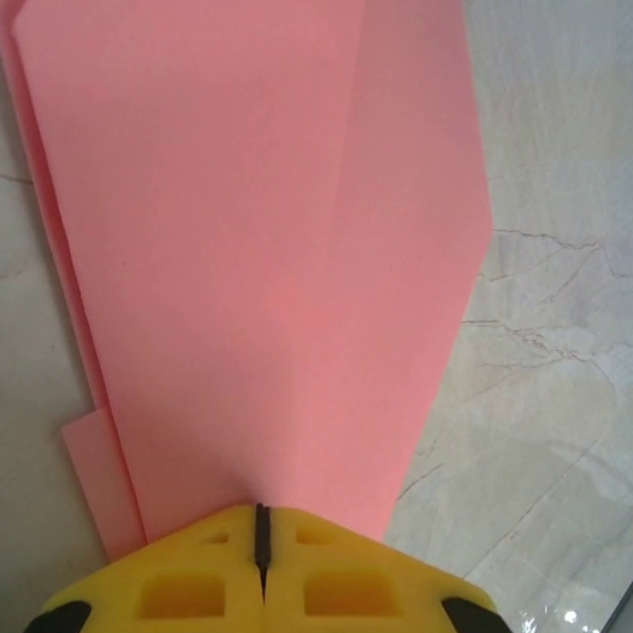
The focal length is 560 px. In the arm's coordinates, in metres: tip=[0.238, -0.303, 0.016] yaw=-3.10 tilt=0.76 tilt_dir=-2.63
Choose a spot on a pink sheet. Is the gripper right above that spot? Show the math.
Pink sheet: pixel (268, 211)
Where the gripper would land: (250, 533)
Gap right in the picture: about 0.003 m
Gap up in the picture: about 0.055 m
Picture right, in the arm's axes = (cos(yaw), sin(yaw)) = (cos(-3.10), sin(-3.10)) = (-0.999, -0.042)
Picture up, in the arm's axes = (-sin(yaw), cos(yaw)) = (0.042, -0.999)
Move = gap right * picture right + gap up * picture up = 0.003 * (-0.999, -0.042) + 0.055 * (0.042, -0.999) = (-0.001, -0.055) m
Goal = tip + move = (0.238, -0.303) + (-0.001, -0.055) = (0.237, -0.358) m
Length of the move = sqrt((-0.001)^2 + (-0.055)^2) = 0.055 m
Lined up (within 0.02 m)? 0.055 >= 0.02, so no
